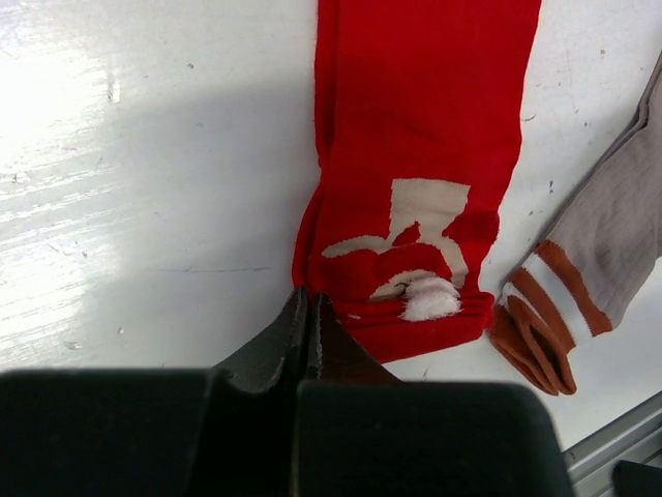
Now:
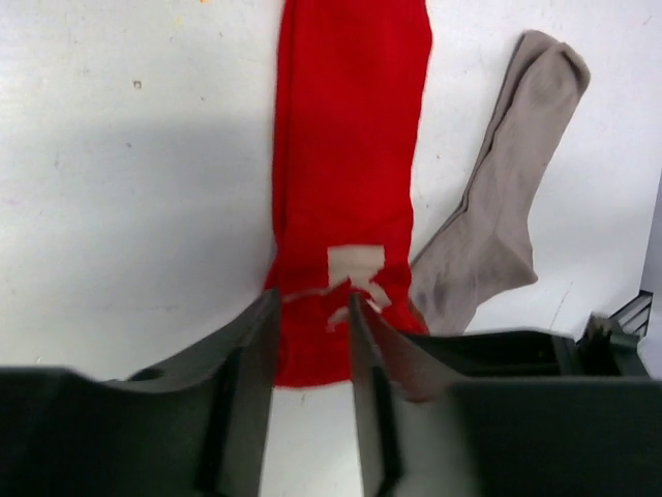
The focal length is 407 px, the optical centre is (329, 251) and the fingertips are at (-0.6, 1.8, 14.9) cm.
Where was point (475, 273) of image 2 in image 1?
[655, 213]
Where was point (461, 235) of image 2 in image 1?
[638, 161]
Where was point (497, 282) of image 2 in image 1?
out of view
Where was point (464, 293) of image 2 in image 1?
[639, 241]
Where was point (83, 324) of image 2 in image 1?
[165, 289]
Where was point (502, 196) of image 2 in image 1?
out of view
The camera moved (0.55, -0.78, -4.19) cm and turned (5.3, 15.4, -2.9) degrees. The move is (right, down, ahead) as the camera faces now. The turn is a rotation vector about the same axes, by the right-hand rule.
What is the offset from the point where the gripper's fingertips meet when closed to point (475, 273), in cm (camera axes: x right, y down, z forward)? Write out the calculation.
Match in image 1: (655, 213)
Lens distortion: small, but there's too little parallax to triangulate reliably
Depth by eye: about 29.9 cm
Right of the camera = (x - centre x) * depth / focal length = (475 - 329) * 29.9 / 407 = 10.7 cm
Down from the camera = (y - centre y) * depth / focal length = (273 - 251) * 29.9 / 407 = 1.6 cm
From the fingertips = (right, down, depth) - fingertips = (10.7, 1.6, 29.9) - (-0.6, 1.8, 14.9) = (11.3, -0.2, 15.0) cm
Is that point where the fingertips would close? no
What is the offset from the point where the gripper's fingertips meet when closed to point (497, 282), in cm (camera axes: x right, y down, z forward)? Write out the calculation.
Match in image 1: out of view, so can't triangulate
Depth by eye: about 30.9 cm
Right of the camera = (x - centre x) * depth / focal length = (497 - 329) * 30.9 / 407 = 12.8 cm
Down from the camera = (y - centre y) * depth / focal length = (282 - 251) * 30.9 / 407 = 2.4 cm
From the fingertips = (right, down, depth) - fingertips = (12.8, 2.4, 30.9) - (-0.6, 1.8, 14.9) = (13.4, 0.6, 16.0) cm
Is that point where the fingertips would close? no
